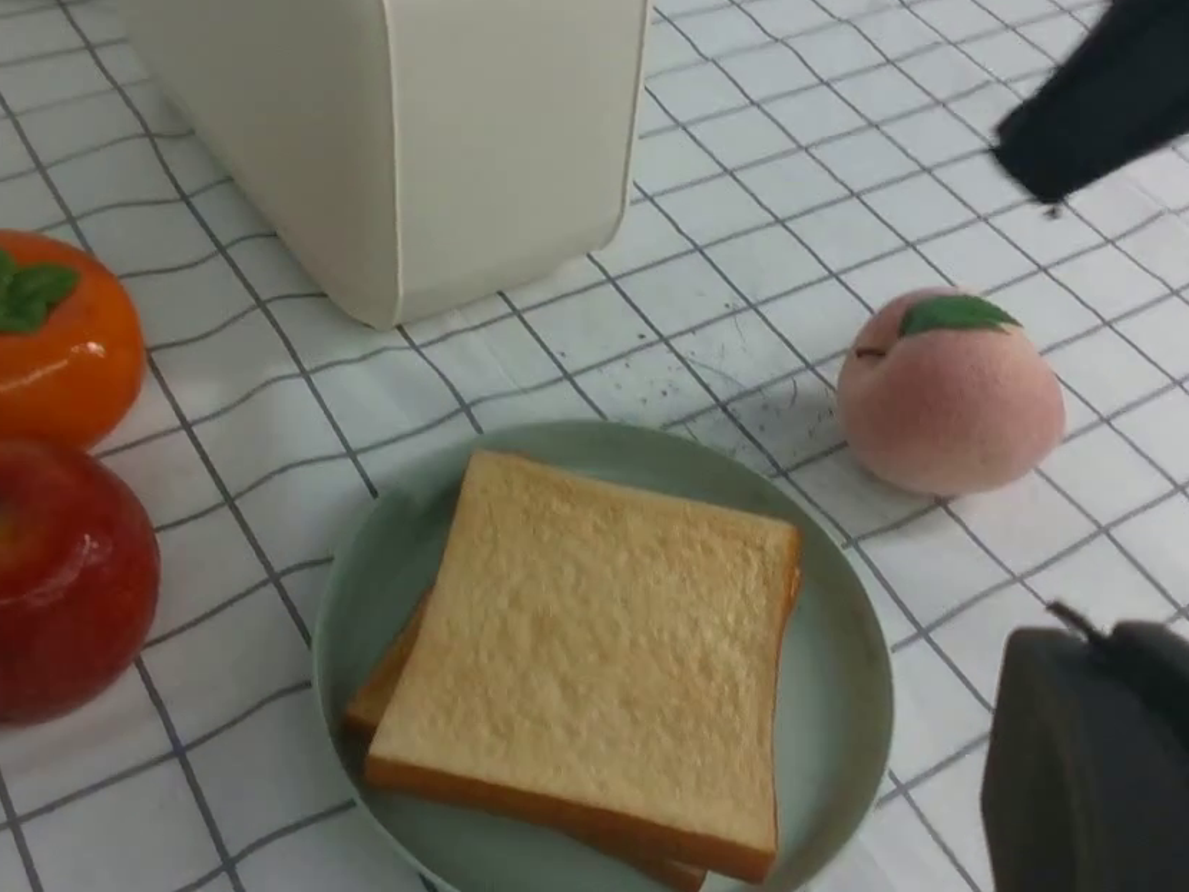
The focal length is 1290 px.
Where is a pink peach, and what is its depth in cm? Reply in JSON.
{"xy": [949, 393], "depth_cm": 43.3}
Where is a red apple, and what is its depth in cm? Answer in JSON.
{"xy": [5, 577], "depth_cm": 33.7}
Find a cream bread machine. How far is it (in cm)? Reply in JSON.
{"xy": [404, 119], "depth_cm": 41.3}
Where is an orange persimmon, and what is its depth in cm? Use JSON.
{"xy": [10, 341], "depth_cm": 40.5}
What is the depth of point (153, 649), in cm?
40.0
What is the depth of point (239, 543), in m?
0.43
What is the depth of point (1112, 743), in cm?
9.5
